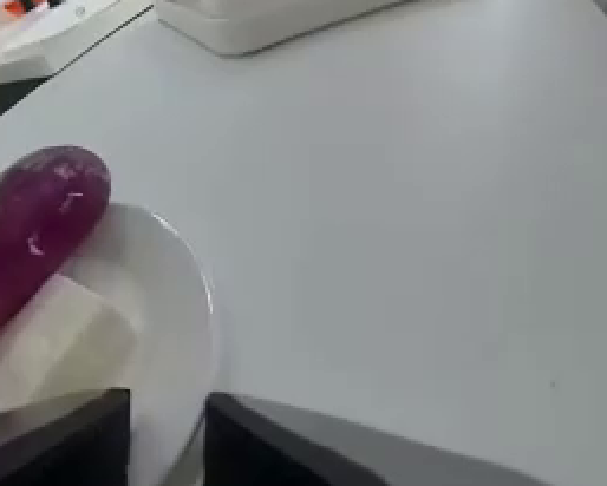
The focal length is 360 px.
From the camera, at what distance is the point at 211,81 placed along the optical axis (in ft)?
0.84

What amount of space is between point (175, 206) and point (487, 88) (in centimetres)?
20.7

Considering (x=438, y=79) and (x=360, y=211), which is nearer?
(x=360, y=211)

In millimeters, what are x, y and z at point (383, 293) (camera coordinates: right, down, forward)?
(30, 19, 140)

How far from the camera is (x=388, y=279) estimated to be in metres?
0.14

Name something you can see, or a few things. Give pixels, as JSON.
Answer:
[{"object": "pale block", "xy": [46, 338]}]

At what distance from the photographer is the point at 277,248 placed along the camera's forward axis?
15.4 centimetres

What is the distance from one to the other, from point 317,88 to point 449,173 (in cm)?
10.6

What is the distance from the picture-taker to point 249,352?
4.97 inches

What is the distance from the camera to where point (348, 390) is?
119 millimetres

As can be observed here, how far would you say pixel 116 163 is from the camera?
0.20 meters

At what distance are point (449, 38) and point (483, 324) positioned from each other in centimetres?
23.8

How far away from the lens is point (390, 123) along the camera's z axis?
20.4 cm

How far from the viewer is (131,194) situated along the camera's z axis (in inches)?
7.14

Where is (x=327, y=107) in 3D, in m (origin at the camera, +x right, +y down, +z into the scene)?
(0.017, -0.082, 0.219)

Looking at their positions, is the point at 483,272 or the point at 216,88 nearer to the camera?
the point at 483,272

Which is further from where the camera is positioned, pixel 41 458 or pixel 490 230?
pixel 490 230

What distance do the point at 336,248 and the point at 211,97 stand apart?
15.7 cm
